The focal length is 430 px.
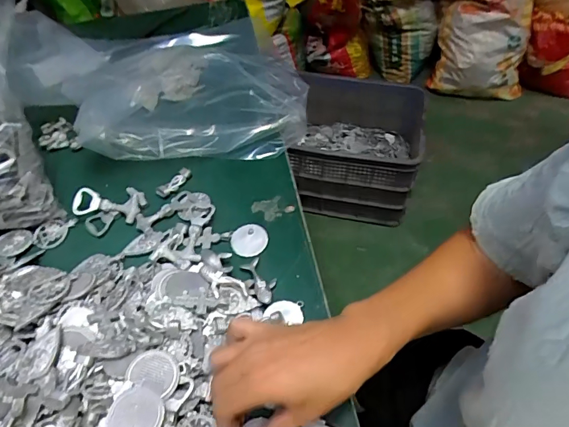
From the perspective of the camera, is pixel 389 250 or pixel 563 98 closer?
pixel 389 250

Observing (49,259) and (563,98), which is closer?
(49,259)

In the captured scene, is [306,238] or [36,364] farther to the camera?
[306,238]

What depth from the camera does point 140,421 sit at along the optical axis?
0.306 metres

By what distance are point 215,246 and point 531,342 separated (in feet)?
0.997

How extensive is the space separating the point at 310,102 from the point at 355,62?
533mm

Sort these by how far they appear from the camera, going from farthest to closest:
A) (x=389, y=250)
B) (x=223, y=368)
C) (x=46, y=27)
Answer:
(x=389, y=250)
(x=46, y=27)
(x=223, y=368)

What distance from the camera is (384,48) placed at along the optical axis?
70.19 inches

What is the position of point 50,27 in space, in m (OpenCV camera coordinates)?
(-0.369, -0.293, 0.675)

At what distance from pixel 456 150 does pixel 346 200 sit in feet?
2.065

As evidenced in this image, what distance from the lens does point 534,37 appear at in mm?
1596

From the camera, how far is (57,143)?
0.539 metres

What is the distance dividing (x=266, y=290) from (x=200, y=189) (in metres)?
0.154

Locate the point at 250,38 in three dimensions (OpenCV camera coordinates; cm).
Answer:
(-5.4, -27.5, 67.2)

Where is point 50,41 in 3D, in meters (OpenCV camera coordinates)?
(-0.352, -0.258, 0.643)

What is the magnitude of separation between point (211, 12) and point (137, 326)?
56.4cm

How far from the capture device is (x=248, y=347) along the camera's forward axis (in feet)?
1.013

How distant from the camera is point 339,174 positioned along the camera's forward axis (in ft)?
4.038

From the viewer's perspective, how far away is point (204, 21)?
2.399 ft

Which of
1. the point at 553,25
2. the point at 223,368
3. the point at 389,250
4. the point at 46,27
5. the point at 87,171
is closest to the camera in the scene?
the point at 223,368

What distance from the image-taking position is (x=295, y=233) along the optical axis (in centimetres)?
45.6

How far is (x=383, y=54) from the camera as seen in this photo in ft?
5.902

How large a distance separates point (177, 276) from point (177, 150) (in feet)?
0.585
